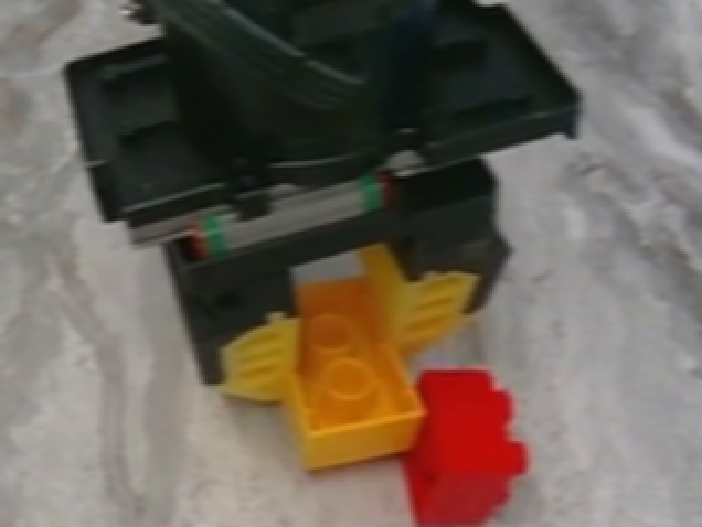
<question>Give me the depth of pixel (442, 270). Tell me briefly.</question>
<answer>Estimated at 253 mm.</answer>
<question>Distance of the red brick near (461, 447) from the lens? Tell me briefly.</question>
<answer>Depth: 274 mm.</answer>
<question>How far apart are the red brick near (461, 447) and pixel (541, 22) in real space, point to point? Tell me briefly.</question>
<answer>roughly 242 mm</answer>
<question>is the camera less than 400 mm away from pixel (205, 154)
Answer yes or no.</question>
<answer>Yes.</answer>
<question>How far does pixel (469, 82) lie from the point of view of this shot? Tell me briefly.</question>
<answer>Approximately 236 mm.</answer>
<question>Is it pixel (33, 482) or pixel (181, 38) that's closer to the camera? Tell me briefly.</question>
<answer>That would be pixel (181, 38).</answer>
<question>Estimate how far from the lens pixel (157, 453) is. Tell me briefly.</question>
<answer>I'd say 288 mm.</answer>
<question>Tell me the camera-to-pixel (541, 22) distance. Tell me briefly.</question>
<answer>It's 460 mm away.</answer>
